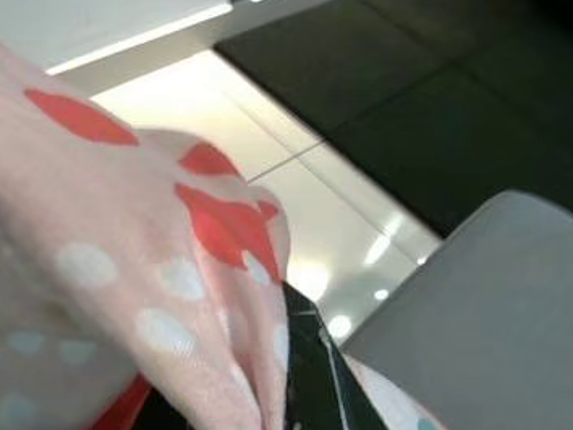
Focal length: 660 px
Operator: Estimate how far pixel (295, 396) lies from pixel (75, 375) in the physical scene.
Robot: 3.3 cm
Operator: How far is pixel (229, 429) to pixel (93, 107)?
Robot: 6.2 cm
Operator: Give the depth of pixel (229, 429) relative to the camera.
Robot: 6.6 cm
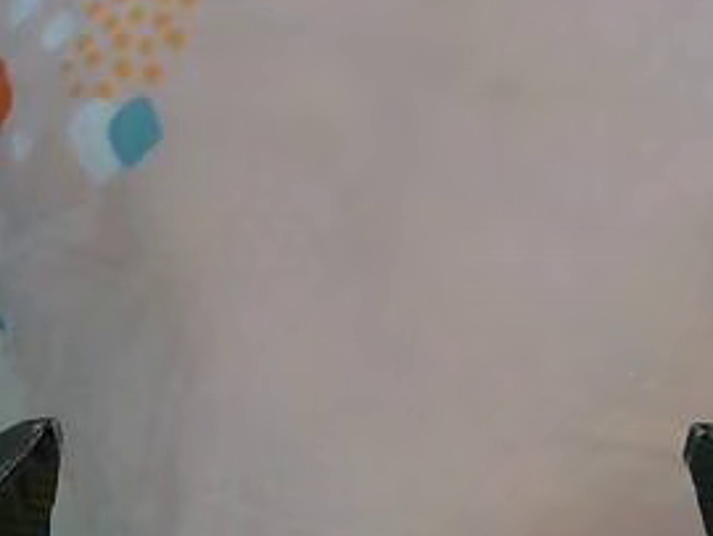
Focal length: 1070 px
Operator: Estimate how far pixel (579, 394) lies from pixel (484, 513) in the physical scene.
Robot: 4.1 cm
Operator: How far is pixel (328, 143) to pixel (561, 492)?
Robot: 13.6 cm
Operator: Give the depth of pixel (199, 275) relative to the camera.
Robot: 34.6 cm
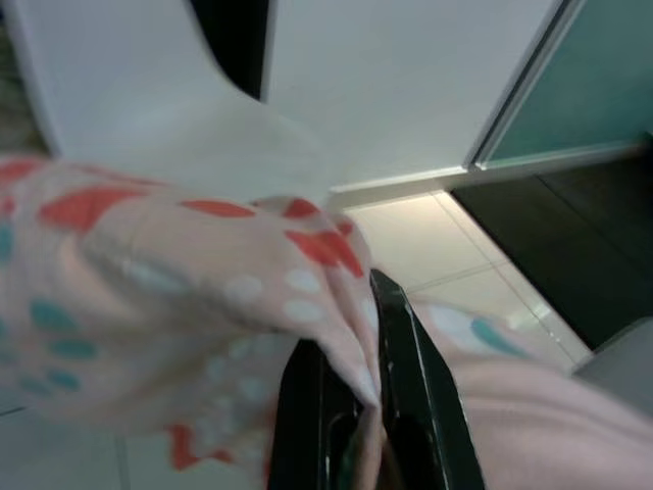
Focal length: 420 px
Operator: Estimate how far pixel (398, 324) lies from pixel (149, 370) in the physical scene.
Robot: 7.9 cm
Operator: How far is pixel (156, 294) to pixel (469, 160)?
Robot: 155.4 cm
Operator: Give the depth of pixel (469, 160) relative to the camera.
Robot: 150.7 cm
